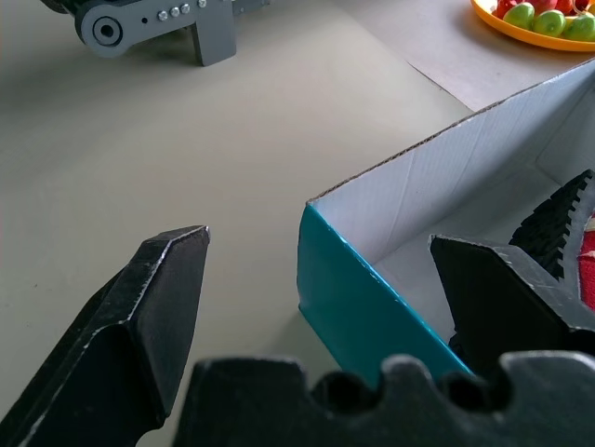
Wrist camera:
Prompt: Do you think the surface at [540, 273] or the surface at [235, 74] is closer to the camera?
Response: surface at [540, 273]

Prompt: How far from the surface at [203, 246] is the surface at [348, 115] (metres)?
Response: 0.260

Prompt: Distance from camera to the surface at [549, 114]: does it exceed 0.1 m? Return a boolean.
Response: true

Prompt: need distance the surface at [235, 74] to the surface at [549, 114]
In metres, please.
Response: 0.263

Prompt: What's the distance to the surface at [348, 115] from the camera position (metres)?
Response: 0.327

